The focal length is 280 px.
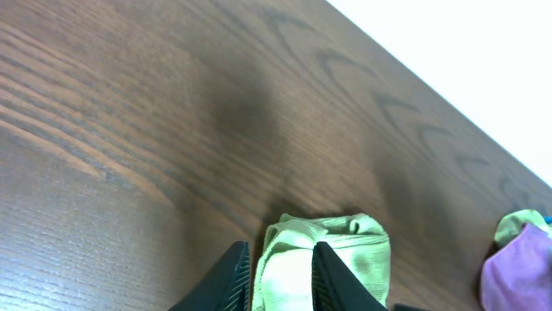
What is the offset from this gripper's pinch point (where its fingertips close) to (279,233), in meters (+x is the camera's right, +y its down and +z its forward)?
(0.002, 0.032, 0.144)

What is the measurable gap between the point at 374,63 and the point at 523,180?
445mm

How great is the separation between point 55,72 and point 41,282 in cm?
15.4

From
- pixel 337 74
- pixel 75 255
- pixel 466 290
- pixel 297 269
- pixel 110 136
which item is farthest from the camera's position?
pixel 466 290

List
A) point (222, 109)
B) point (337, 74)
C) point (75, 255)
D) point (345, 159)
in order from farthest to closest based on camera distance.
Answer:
point (337, 74) → point (345, 159) → point (222, 109) → point (75, 255)

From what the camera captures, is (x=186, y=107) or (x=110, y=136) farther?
(x=186, y=107)

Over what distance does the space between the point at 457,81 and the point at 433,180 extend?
7.43 inches

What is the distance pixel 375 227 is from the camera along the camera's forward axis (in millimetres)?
304

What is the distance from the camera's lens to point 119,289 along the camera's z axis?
20.7cm

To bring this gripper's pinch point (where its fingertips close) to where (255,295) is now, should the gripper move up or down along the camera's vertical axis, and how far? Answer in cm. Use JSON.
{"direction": "down", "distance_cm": 8.4}

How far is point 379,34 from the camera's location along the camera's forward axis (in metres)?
0.438

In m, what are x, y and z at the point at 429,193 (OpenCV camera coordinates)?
(0.227, 0.055, 0.417)

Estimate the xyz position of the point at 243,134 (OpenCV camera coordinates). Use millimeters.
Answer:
(-35, -22, 287)

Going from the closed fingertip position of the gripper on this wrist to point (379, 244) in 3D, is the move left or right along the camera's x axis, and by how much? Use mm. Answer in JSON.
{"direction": "right", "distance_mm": 106}

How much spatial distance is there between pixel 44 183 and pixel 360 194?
0.309 metres

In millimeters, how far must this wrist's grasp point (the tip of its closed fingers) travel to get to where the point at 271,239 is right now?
168

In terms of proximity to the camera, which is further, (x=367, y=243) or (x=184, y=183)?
(x=367, y=243)

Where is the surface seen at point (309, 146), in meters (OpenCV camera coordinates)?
(0.036, -0.011, 0.325)

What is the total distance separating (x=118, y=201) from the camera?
0.220 meters

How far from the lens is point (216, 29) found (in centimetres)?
29.9

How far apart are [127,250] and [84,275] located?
1.18 inches

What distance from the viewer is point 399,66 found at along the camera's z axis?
0.455m

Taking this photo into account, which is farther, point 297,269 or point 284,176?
point 284,176

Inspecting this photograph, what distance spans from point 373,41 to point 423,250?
0.317 metres

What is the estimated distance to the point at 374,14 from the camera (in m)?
0.418

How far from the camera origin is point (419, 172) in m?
0.416

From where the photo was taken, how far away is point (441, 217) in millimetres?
419
